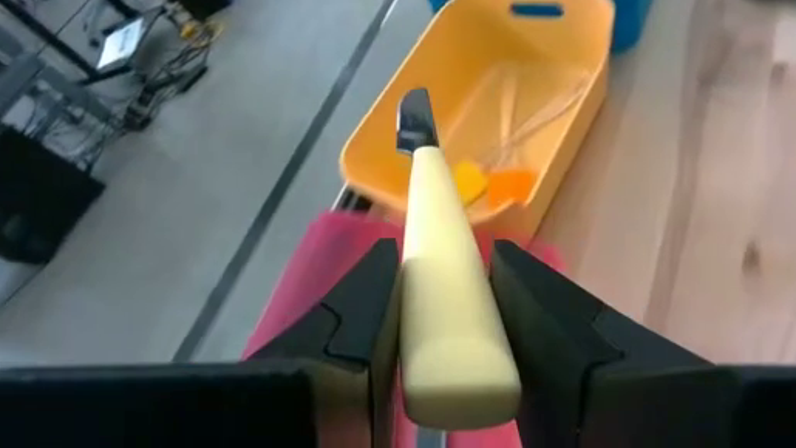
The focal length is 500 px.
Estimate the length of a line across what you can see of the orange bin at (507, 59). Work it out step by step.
Actual size ≈ 15.0 cm
Edge pixels: (406, 58), (578, 147)
Size in pixels = √((578 − 406)² + (147 − 58)²) = 194 px
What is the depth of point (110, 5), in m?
3.215
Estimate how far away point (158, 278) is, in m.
1.932
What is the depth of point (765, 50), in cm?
35.9
